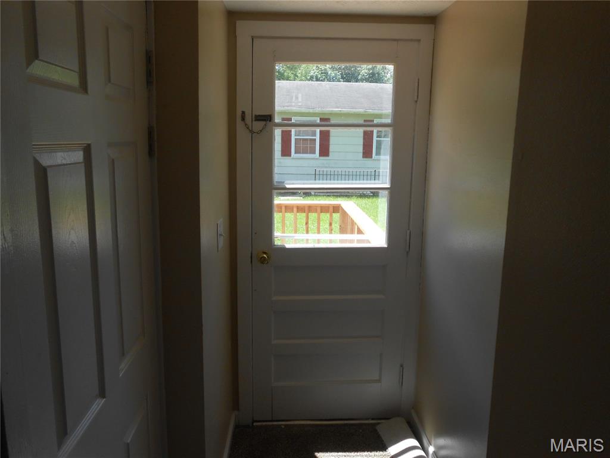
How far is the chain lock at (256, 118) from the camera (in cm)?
222.7
